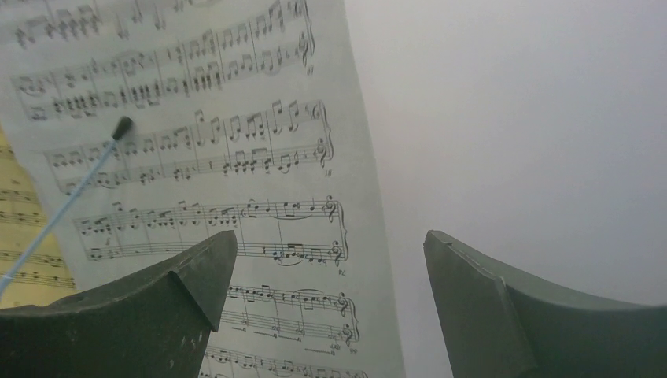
After a 7 in push forward along its pointing axis, is the end effector still shy of the printed page near column 130, row 64? Yes or no? -> No.
Where does the printed page near column 130, row 64 sit, left or right, with respect to the gripper? -> Left.
